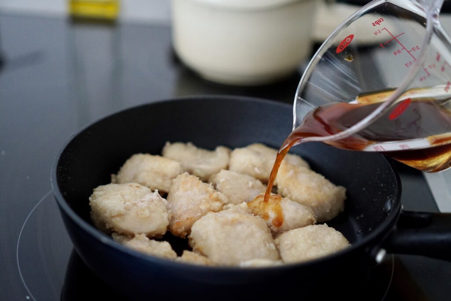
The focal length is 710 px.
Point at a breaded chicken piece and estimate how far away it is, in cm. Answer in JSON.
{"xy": [232, 236], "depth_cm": 42.8}
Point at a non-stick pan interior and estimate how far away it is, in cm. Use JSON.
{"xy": [227, 132], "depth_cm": 56.0}
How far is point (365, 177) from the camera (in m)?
0.505
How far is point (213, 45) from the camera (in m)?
0.638
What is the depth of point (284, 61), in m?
0.657
